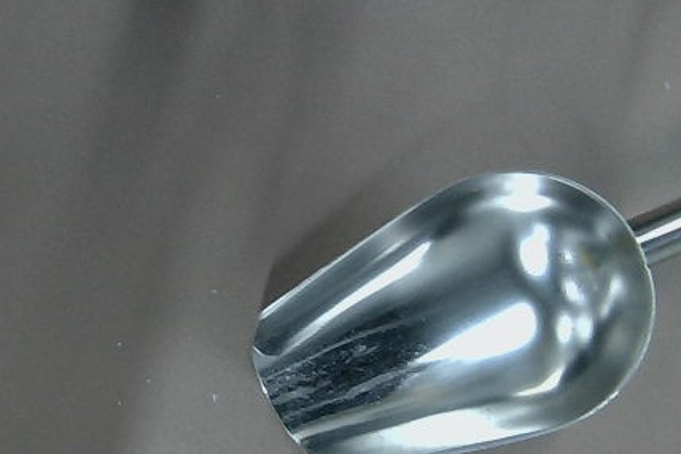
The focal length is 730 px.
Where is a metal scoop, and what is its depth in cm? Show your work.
Location: (460, 322)
Endpoints: (508, 173), (565, 426)
Size in the image = √((565 - 508)² + (426 - 173)²) = 259 px
True size ≈ 9.6 cm
Depth = focal length · true size / size in the image = 730 · 9.6 / 259 = 27.1 cm
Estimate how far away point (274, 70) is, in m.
0.29
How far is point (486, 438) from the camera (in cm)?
28.5
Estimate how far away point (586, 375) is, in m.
0.27
